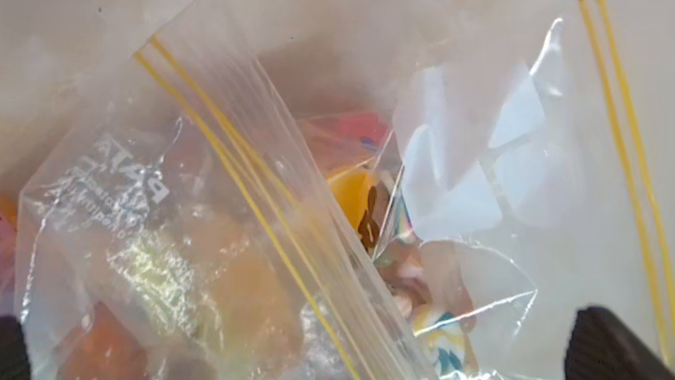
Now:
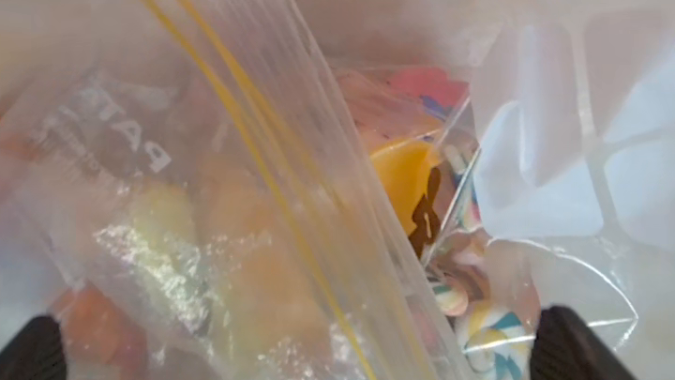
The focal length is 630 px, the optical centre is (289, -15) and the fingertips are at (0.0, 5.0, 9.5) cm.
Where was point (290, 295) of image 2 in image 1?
[269, 289]
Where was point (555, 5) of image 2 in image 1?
[460, 54]
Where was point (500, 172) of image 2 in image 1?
[420, 183]
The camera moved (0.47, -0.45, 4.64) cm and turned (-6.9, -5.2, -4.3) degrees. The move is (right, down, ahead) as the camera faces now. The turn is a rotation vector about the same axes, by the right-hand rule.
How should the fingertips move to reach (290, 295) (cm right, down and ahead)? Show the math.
Match in image 1: (269, 289)
Lens distortion: small
With the camera's turn undone = (269, 289) rotated by (6.9, 5.2, 4.3) degrees = (307, 200)
Parallax in y = 200 − 295 = -95 px
Pixels from centre = 200 − (-15) = 215 px
Depth = (focal length × move down − pixels from centre × move ahead) / parallax = (630 × (-0.45) − 215 × 4.64) / (-95) = (-283.5 − 997.6) / (-95) = -1281.1 / (-95) = 13.5 cm
Right of the camera ≈ 0.0 cm
Down from the camera ≈ 6.2 cm
Offset = (right, down, depth) − fingertips = (0.0, 6.2, 13.5) − (0.0, 5.0, 9.5) = (0.0, 1.2, 4.0) cm
Between the fingers? no
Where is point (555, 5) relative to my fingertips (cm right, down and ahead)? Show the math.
Match in image 1: (460, 54)
Lens distortion: small
With the camera's turn undone = (460, 54) rotated by (6.9, 5.2, 4.3) degrees = (519, -6)
Parallax in x = 519 − 555 = -36 px
Pixels from centre = 519 − 289 = 230 px
Depth = (focal length × move right − pixels from centre × move ahead) / parallax = (630 × 0.47 − 230 × 4.64) / (-36) = (296.1 − 1067.2) / (-36) = -771.1 / (-36) = 21.4 cm
Right of the camera = (x − centre x) × depth / focal length = (555 − 289) × 21.4 / 630 = 9.0 cm
Down from the camera = (y − centre y) × depth / focal length = (5 − (-15)) × 21.4 / 630 = 0.7 cm
Offset = (right, down, depth) − fingertips = (9.0, 0.7, 21.4) − (0.0, 5.0, 9.5) = (9.0, -4.3, 11.9) cm
Between the fingers? no
